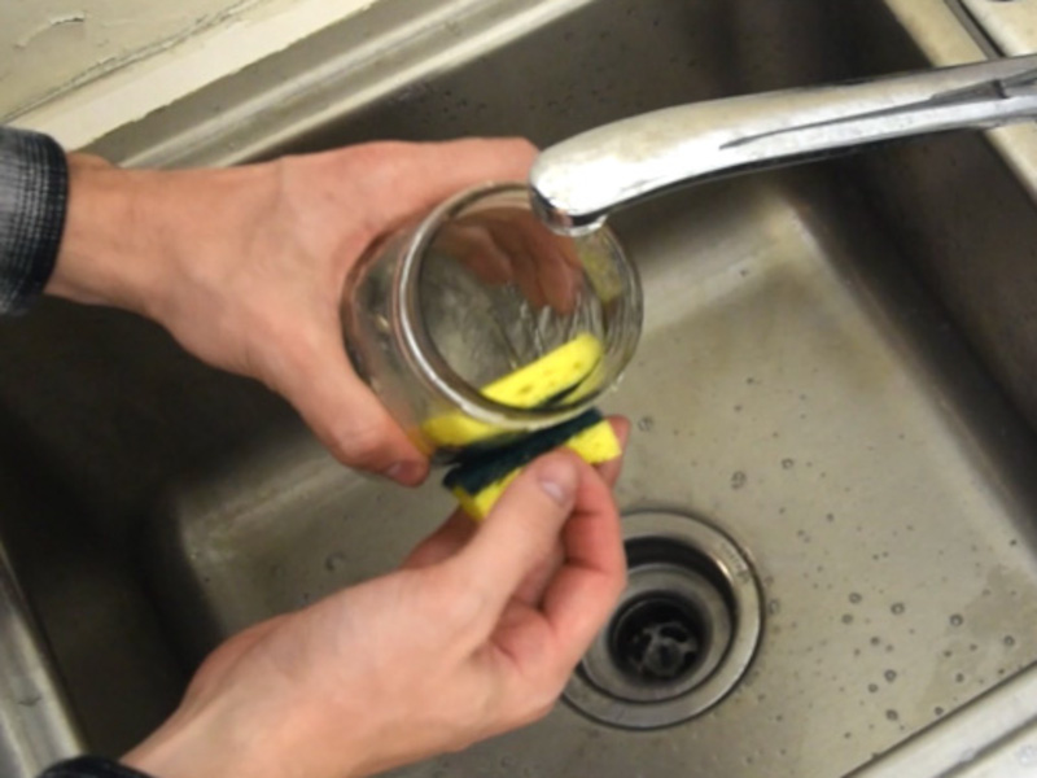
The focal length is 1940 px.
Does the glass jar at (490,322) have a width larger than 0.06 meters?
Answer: Yes.
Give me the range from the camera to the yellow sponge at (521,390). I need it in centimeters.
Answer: 67.3 centimeters.
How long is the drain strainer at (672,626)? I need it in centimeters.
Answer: 9.8 centimeters.
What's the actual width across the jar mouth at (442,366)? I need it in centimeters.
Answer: 8.5 centimeters.
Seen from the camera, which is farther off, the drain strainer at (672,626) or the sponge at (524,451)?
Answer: The drain strainer.
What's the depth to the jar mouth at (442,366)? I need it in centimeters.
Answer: 66.9 centimeters.
